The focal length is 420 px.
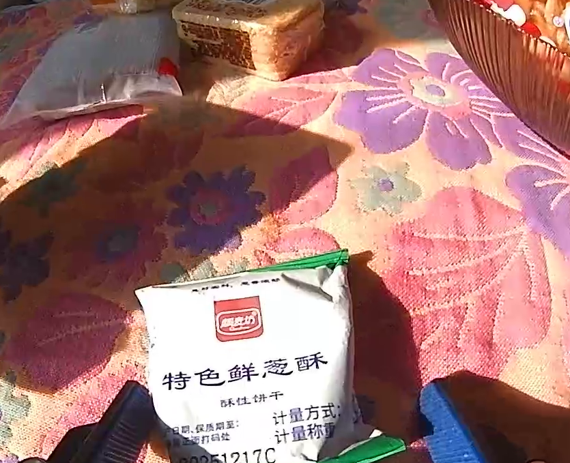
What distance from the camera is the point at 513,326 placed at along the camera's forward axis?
12.5 cm

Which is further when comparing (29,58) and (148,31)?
(29,58)

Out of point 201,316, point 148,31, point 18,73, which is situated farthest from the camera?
point 18,73

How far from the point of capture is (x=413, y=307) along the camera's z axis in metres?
0.131

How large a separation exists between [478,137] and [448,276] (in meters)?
0.087

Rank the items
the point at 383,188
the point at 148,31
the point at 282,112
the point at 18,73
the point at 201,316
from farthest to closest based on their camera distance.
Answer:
the point at 18,73, the point at 148,31, the point at 282,112, the point at 383,188, the point at 201,316

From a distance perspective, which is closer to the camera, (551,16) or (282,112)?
(551,16)

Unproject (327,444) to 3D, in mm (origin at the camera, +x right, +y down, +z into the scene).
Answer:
(10, 51, 92)

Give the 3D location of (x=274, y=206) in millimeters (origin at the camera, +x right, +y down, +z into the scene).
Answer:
(-4, -9, 160)

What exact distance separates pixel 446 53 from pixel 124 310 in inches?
9.52

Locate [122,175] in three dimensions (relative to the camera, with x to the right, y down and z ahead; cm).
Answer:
(-7.1, -2.6, 17.6)

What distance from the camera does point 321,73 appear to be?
0.737ft

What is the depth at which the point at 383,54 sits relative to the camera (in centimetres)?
23.9

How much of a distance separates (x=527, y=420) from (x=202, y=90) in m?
0.211

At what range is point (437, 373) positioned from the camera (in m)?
0.116

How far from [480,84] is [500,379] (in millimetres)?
179

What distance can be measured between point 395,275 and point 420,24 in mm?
222

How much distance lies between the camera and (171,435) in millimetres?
93

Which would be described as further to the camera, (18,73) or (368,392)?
(18,73)

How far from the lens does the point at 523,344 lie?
0.120 meters

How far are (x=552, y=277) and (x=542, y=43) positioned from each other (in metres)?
0.086

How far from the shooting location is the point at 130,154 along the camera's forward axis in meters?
0.185

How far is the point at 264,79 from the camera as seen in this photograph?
0.727 ft
